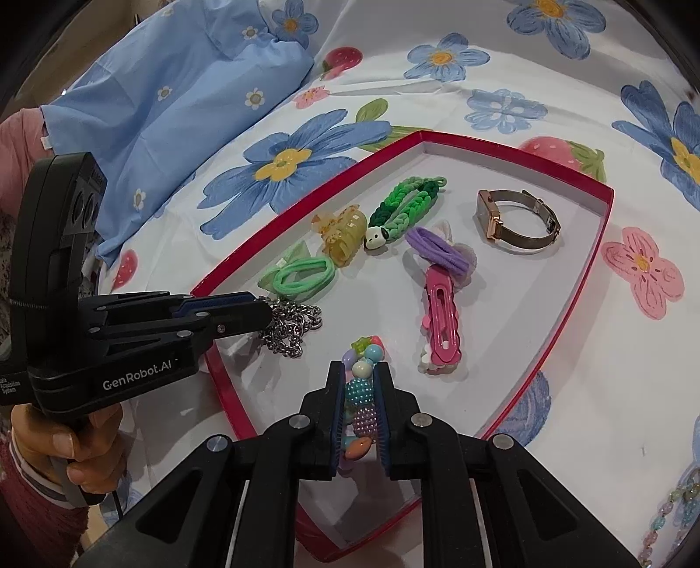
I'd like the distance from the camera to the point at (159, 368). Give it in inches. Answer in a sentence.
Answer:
Looking through the camera, the point at (159, 368) is about 3.3 inches away.
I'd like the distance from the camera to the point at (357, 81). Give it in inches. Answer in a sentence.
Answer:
Looking through the camera, the point at (357, 81) is about 14.6 inches away.
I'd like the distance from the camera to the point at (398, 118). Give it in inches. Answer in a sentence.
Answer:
Looking through the camera, the point at (398, 118) is about 11.6 inches away.
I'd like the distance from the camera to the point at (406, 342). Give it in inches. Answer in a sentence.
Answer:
Looking through the camera, the point at (406, 342) is about 5.6 inches away.
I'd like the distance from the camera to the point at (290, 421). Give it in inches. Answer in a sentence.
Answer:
Looking through the camera, the point at (290, 421) is about 3.0 inches away.
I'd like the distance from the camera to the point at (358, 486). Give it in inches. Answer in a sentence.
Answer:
Looking through the camera, the point at (358, 486) is about 4.0 inches away.
